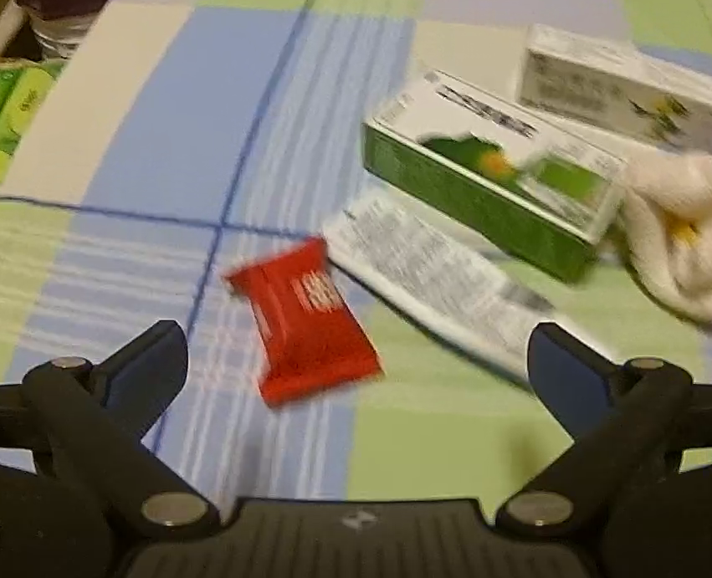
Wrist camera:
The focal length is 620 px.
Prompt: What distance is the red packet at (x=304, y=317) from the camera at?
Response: 23.1 cm

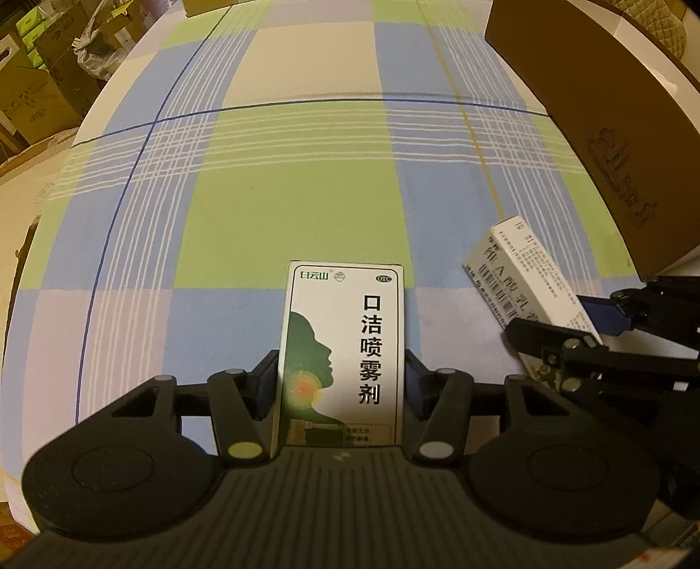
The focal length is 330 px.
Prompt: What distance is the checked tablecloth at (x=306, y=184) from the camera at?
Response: 21.5 cm

